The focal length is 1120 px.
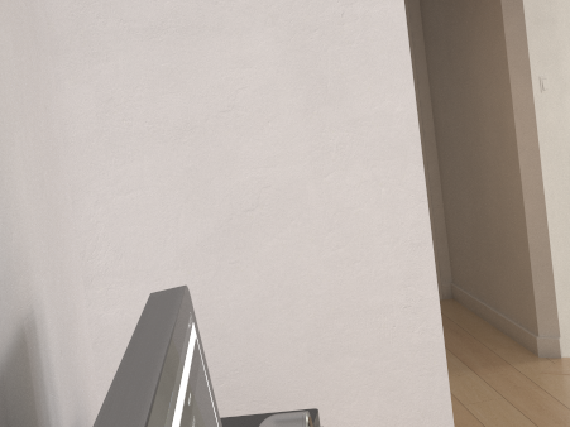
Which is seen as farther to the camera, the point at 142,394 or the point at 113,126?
the point at 113,126

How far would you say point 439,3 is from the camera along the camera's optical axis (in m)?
6.11

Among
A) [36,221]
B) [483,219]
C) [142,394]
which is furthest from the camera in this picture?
[483,219]

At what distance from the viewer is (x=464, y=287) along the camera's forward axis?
6.48 meters

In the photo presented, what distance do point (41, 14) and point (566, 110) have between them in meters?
3.99

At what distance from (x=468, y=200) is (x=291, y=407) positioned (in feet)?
14.1

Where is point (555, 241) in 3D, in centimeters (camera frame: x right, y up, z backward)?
(126, -13, -517)

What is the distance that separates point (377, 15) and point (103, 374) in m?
0.76

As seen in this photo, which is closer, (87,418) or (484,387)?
(87,418)

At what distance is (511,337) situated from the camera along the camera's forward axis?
223 inches

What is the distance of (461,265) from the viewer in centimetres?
646

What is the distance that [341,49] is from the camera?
75.4 inches

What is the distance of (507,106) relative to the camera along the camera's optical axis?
5.20 meters

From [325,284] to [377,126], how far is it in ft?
0.95

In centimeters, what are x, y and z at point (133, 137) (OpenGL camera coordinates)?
(-25, 13, -189)

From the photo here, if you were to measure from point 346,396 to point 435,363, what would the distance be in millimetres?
167

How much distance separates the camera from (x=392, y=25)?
1.92 metres

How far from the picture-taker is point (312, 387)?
6.48 ft

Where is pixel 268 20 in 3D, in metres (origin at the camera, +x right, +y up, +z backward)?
(-0.03, 0.33, -1.89)

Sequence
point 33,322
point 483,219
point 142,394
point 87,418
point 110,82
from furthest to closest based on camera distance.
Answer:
point 483,219
point 110,82
point 87,418
point 33,322
point 142,394

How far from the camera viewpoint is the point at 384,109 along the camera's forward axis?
193 cm

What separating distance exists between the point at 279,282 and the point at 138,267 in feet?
0.79

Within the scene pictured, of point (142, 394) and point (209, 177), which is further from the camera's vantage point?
point (209, 177)
